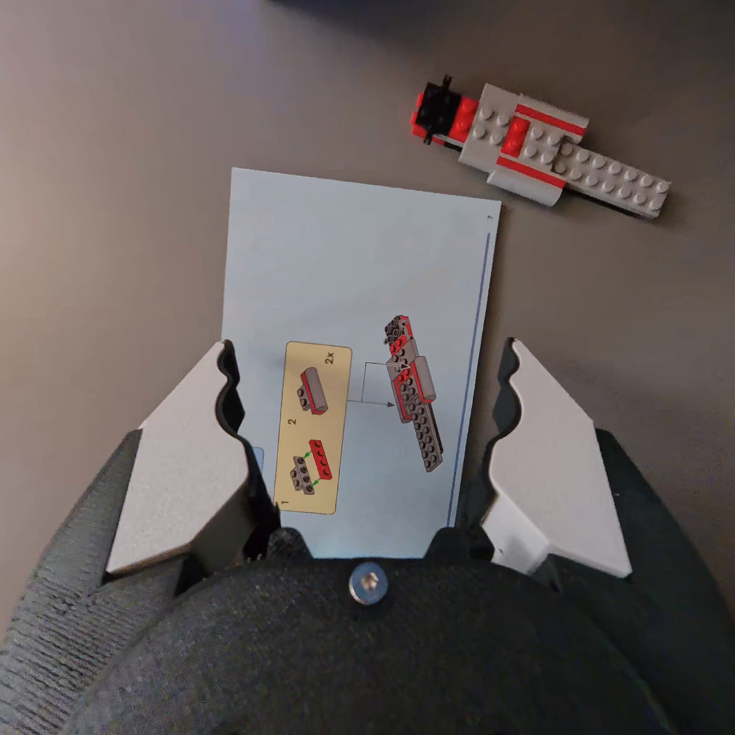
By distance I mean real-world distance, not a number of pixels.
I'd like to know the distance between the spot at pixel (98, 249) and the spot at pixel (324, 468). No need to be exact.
~15 centimeters.
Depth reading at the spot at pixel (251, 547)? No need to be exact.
~16 centimeters.
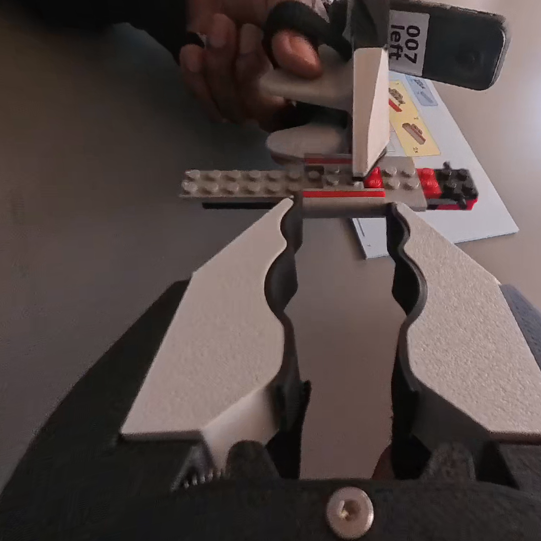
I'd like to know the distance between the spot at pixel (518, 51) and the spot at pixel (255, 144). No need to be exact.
~34 centimeters.
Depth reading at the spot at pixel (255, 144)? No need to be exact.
~27 centimeters.
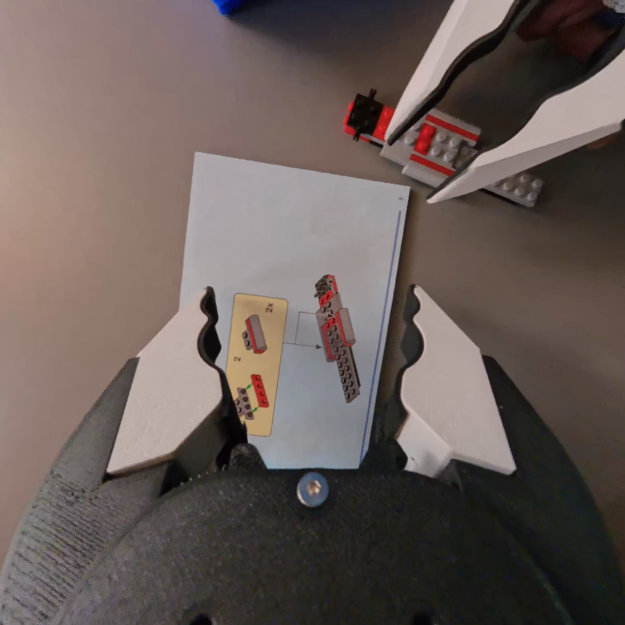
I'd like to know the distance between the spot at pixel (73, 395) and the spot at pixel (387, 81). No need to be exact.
~26 centimeters.
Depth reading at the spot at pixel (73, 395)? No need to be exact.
~16 centimeters.
